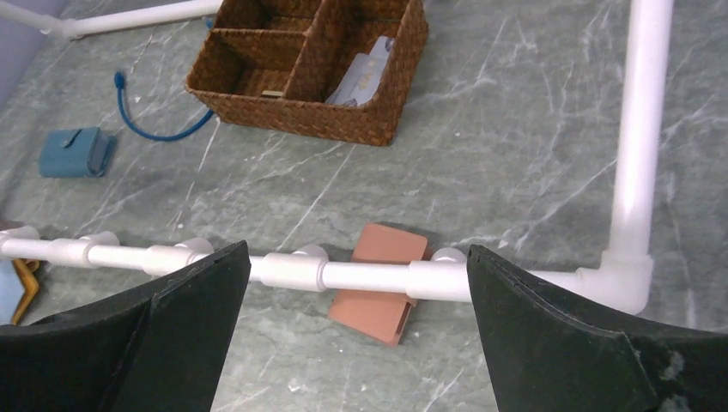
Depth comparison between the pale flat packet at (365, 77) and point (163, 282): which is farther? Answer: the pale flat packet at (365, 77)
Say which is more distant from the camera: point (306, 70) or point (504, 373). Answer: point (306, 70)
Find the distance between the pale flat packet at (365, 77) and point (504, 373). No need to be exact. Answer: 427 mm
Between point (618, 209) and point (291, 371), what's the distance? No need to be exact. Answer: 335 mm
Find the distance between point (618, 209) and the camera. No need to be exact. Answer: 282 mm
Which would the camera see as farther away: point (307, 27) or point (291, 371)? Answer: point (307, 27)
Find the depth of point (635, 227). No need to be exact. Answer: 277 mm
